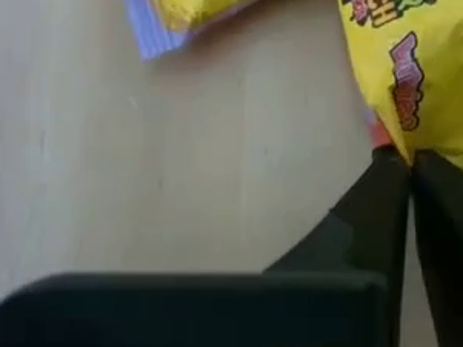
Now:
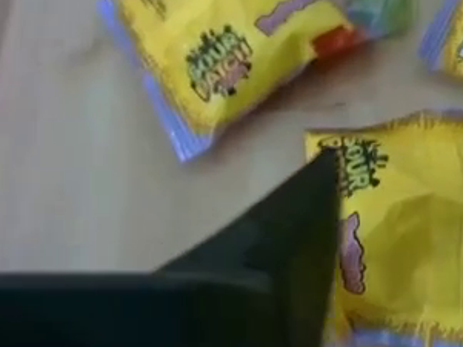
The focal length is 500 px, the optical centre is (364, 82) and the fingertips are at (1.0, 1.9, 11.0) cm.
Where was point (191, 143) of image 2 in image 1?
[159, 40]
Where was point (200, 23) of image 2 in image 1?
out of view
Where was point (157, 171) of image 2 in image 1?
[123, 71]
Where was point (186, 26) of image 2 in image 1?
out of view
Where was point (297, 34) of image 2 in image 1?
out of view
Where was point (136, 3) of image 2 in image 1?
out of view
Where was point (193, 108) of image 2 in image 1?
out of view
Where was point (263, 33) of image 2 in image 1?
out of view
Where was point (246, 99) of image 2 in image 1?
out of view
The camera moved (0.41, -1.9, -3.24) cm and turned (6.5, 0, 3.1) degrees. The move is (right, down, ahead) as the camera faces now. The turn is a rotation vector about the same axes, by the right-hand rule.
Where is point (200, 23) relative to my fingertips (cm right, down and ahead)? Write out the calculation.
Match in image 1: out of view, so can't triangulate
Depth by eye: about 16.3 cm
Right of the camera = (x - centre x) * depth / focal length = (200 - 364) * 16.3 / 500 = -5.3 cm
Down from the camera = (y - centre y) * depth / focal length = (23 - 82) * 16.3 / 500 = -1.9 cm
From the fingertips = (right, down, depth) - fingertips = (-5.3, -1.9, 16.3) - (1.0, 1.9, 11.0) = (-6.3, -3.8, 5.3) cm
Between the fingers? no
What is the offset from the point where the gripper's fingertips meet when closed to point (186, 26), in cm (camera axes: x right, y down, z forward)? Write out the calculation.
Match in image 1: out of view, so can't triangulate
Depth by eye: about 16.5 cm
Right of the camera = (x - centre x) * depth / focal length = (186 - 364) * 16.5 / 500 = -5.9 cm
Down from the camera = (y - centre y) * depth / focal length = (26 - 82) * 16.5 / 500 = -1.8 cm
From the fingertips = (right, down, depth) - fingertips = (-5.9, -1.8, 16.5) - (1.0, 1.9, 11.0) = (-6.9, -3.7, 5.5) cm
Between the fingers? no
